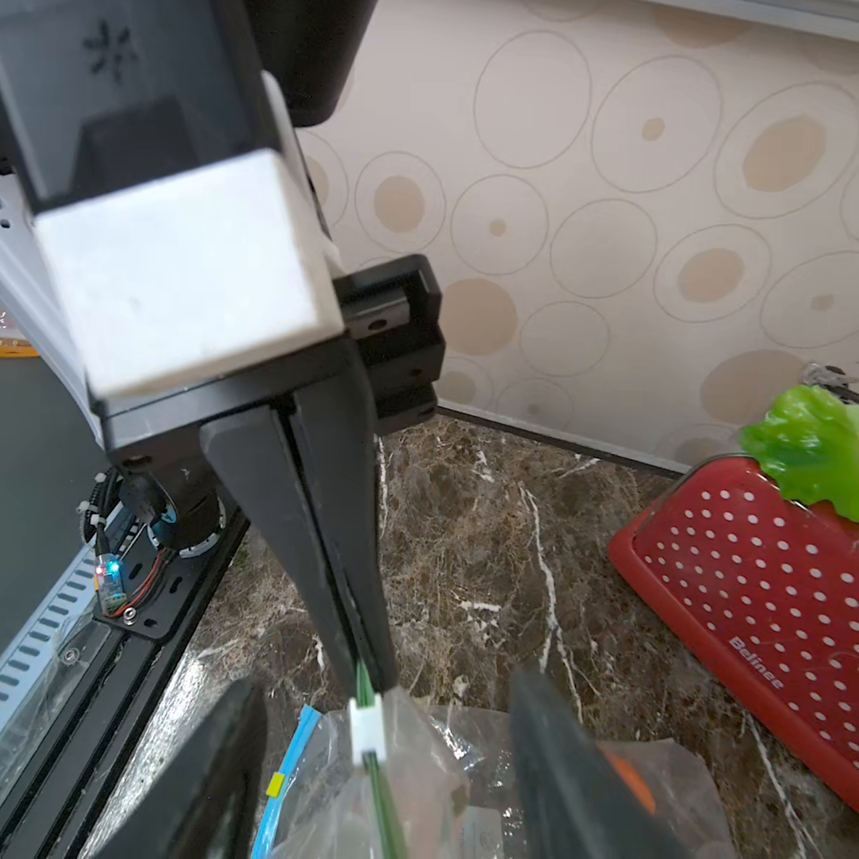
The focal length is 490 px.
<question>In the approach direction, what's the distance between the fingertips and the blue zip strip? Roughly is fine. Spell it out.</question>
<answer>One hundred eighty millimetres</answer>
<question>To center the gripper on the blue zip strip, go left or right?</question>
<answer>Left</answer>
